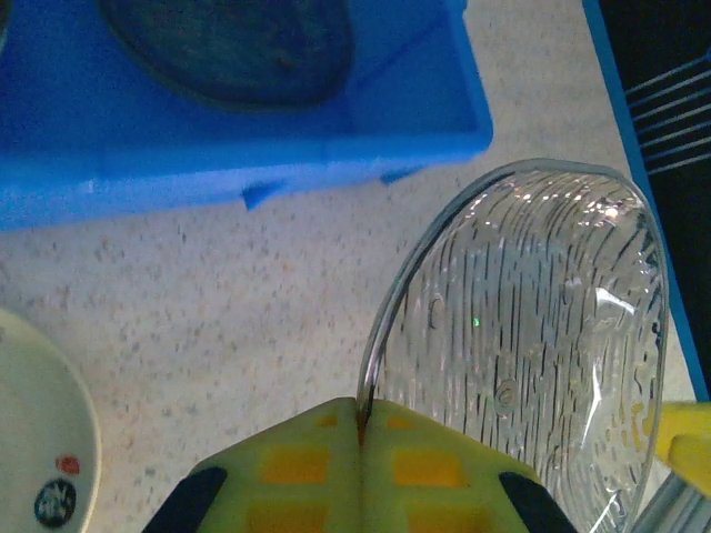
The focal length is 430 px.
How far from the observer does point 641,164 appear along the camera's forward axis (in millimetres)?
557

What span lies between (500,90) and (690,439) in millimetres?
315

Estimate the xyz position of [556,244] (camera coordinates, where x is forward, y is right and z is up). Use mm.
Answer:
(146, 68, 7)

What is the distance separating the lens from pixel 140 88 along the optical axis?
0.218m

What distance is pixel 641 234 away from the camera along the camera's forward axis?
6.16 inches

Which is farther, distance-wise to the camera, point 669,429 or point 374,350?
point 669,429

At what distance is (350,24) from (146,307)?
8.12 inches

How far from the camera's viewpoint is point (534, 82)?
0.436 metres

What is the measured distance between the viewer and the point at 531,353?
148mm

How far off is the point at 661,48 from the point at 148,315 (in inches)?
25.26

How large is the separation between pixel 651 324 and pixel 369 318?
15.6 cm

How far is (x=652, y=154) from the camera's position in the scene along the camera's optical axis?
0.558 m

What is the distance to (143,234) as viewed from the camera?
0.215 metres

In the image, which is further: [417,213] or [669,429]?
[417,213]

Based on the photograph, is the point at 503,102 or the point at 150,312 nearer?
the point at 150,312

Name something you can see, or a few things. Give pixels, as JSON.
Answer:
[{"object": "clear glass plate", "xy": [534, 333]}, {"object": "plastic bin", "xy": [167, 143]}]

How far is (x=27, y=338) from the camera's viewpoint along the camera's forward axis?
0.560ft

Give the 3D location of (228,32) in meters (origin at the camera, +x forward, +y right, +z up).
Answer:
(0.239, -0.071, 0.130)
